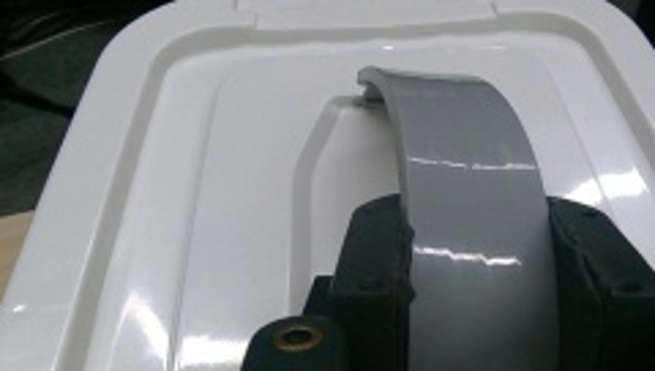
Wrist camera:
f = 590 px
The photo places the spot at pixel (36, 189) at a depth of 1.42 meters.
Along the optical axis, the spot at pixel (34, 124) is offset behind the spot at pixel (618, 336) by 1.54 meters.
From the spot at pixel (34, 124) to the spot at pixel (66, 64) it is 0.28 meters.
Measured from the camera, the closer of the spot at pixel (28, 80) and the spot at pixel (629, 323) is the spot at pixel (629, 323).
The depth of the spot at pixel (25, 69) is 1.80 meters.
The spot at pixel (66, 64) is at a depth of 1.82 meters.
